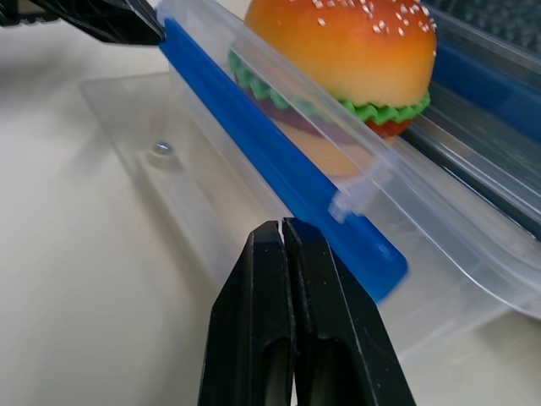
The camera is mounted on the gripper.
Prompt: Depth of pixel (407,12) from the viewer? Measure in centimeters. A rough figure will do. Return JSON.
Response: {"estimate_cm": 15}

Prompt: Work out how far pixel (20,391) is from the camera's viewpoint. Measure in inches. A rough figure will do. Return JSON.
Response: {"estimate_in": 5}

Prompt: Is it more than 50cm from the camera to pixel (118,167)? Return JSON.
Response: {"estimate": false}

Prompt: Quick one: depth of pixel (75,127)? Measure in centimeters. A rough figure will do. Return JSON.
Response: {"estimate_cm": 23}

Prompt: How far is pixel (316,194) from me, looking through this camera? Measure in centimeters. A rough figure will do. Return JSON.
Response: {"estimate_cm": 11}

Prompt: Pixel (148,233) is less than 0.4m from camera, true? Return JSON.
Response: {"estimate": true}

